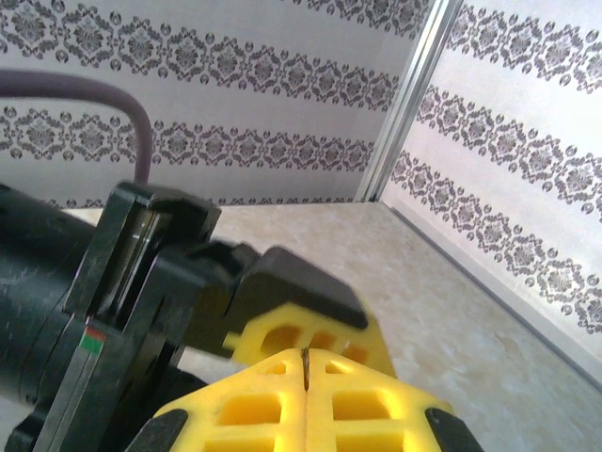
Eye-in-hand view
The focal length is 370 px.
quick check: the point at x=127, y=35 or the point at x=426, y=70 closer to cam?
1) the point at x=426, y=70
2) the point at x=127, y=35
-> 2)
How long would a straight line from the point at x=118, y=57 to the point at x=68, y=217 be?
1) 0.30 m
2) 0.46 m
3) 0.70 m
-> 2)
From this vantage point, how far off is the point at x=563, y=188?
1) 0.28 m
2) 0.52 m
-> 2)
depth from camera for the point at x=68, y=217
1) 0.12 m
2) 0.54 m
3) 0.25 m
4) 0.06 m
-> 1)
